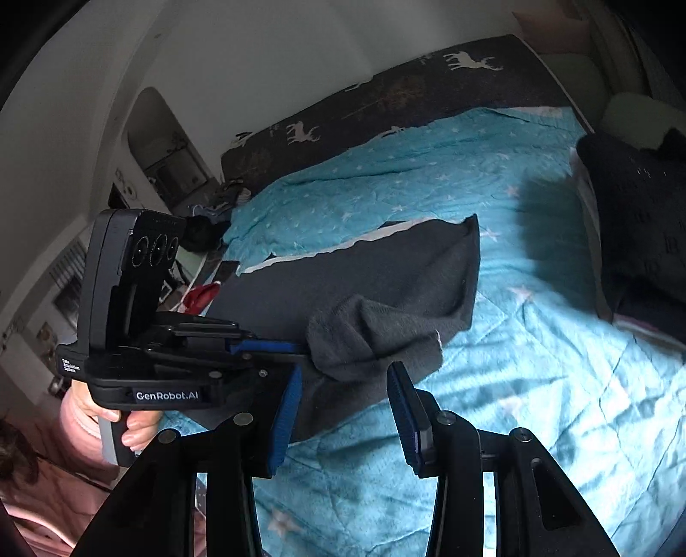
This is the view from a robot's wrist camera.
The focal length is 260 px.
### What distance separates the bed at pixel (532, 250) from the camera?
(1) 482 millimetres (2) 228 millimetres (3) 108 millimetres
(2)

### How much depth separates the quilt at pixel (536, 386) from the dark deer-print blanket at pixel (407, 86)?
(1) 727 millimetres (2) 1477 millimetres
(1)

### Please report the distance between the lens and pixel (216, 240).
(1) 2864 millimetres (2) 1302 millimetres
(2)

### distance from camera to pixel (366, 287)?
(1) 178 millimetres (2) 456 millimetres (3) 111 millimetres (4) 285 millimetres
(4)

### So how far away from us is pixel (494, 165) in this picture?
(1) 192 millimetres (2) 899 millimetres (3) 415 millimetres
(3)

